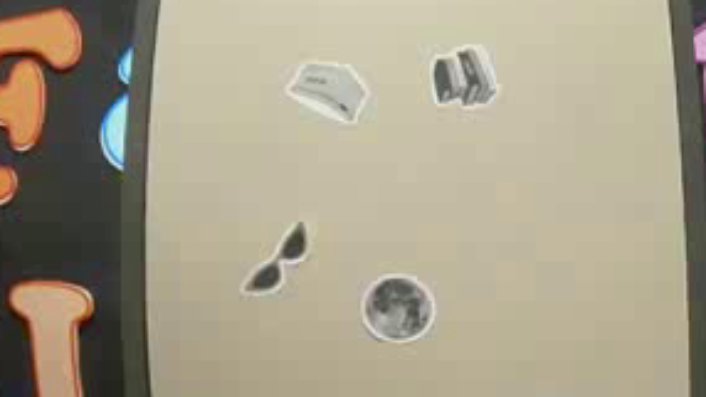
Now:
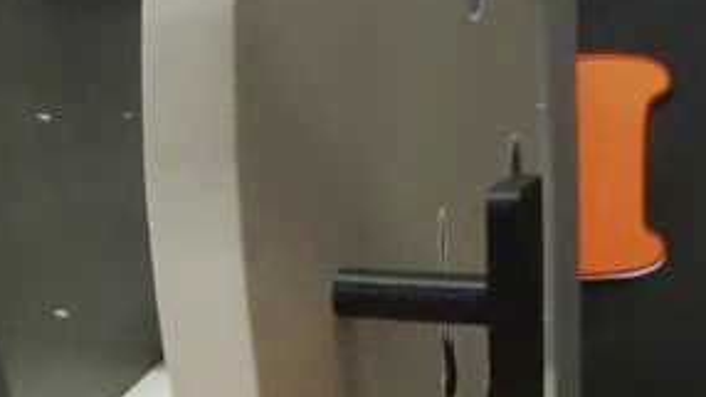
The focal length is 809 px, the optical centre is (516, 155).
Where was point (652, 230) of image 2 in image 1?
out of view
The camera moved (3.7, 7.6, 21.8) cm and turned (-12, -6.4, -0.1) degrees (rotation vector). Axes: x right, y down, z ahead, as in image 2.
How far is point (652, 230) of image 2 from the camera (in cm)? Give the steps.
Same point in image 1: out of view, so can't triangulate
Depth by eye: about 92.4 cm
